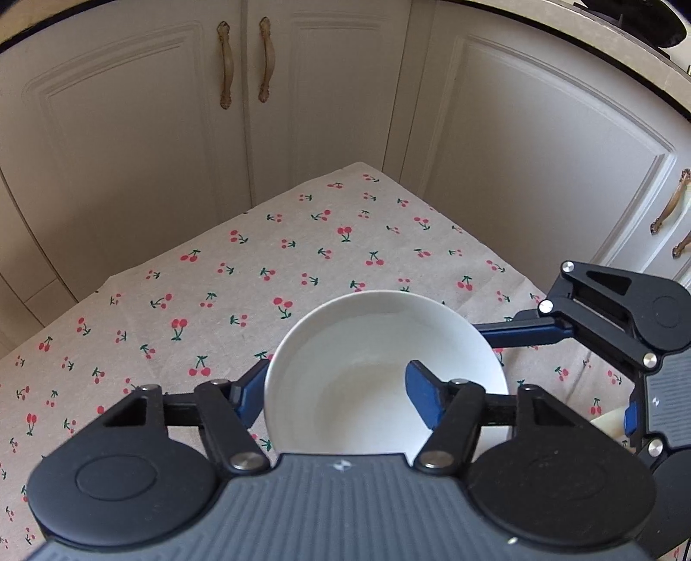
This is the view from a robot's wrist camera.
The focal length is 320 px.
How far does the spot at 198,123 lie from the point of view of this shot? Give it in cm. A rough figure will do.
40 centimeters.
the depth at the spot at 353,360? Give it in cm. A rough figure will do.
16 centimeters.
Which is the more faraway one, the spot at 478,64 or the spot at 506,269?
The spot at 478,64.
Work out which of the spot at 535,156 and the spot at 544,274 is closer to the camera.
The spot at 535,156.
